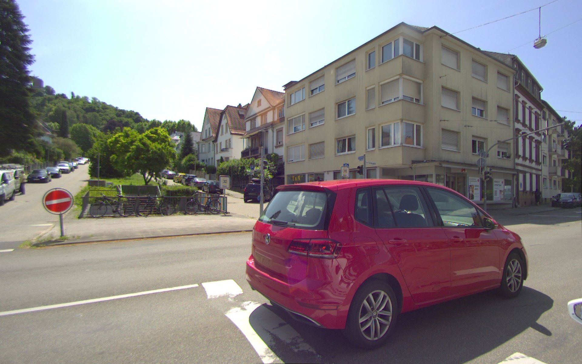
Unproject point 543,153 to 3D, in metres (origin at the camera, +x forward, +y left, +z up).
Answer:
(39.13, -32.85, 3.94)

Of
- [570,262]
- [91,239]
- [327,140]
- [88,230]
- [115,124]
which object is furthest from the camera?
[115,124]

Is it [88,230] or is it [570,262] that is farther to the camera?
[88,230]

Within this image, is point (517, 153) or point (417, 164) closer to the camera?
point (417, 164)

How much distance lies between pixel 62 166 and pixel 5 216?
48.5 metres

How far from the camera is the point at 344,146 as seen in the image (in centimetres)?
2493

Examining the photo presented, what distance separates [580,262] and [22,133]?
51.0 metres

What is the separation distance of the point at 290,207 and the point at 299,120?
28.9 metres

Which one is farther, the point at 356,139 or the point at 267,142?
the point at 267,142

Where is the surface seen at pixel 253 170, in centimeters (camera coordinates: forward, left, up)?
(3275, 434, 145)

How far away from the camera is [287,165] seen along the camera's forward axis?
106 feet

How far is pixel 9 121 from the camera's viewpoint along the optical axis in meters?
36.0

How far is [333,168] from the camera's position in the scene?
2595 centimetres

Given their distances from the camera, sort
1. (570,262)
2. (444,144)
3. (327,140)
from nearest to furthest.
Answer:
(570,262)
(444,144)
(327,140)

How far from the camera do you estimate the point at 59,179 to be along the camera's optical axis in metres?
35.9

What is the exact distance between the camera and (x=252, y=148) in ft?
140

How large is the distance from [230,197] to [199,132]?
45521 millimetres

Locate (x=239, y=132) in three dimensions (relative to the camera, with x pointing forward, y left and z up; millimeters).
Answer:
(53526, 9652, 8978)

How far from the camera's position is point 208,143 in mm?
65378

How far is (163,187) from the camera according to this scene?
21.7 m

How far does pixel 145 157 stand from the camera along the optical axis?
29.0 meters

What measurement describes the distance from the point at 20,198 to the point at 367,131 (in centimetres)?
2439

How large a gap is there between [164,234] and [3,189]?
16354 mm
